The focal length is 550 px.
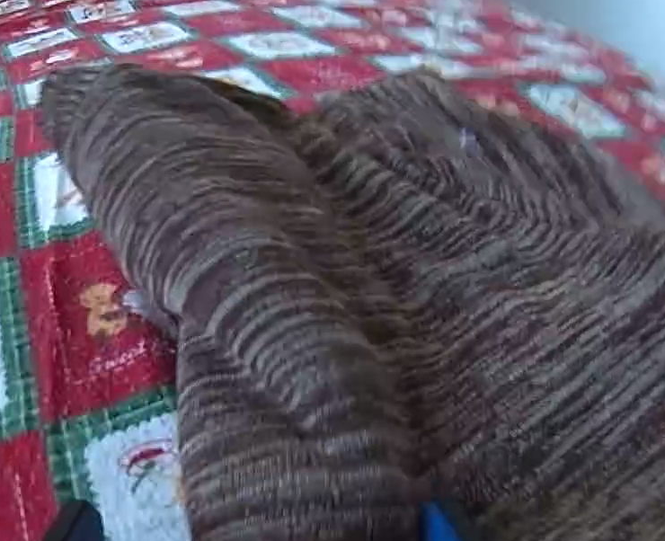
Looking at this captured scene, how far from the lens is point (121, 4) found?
0.65 metres

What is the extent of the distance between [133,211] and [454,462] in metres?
0.12

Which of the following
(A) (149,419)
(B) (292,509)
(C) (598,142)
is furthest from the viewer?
(C) (598,142)

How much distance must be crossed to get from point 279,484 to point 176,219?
8.2 centimetres

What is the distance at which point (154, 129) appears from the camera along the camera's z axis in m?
0.18

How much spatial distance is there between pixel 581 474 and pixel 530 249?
0.290 feet

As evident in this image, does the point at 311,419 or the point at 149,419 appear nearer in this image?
the point at 311,419

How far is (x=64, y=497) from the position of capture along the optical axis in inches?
5.15

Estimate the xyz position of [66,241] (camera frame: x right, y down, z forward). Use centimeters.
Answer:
(-11.6, -1.6, 22.3)

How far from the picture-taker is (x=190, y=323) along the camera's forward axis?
0.14 metres

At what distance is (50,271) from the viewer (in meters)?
0.21

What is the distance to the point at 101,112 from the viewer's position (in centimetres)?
18.4

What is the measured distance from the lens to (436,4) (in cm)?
73.5

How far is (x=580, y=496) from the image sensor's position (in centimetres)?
12.7

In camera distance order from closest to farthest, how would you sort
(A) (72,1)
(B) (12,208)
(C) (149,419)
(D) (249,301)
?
(D) (249,301) < (C) (149,419) < (B) (12,208) < (A) (72,1)

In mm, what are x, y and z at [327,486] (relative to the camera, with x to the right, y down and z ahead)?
(0, 44, 108)

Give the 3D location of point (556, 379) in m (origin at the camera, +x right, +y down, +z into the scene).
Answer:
(0.068, 0.030, 0.152)

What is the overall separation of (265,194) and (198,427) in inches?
2.94

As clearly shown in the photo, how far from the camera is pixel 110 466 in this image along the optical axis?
0.463ft

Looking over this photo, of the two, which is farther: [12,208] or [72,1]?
[72,1]

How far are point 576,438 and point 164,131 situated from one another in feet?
0.53

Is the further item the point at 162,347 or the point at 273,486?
the point at 162,347

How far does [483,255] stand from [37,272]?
0.576 feet
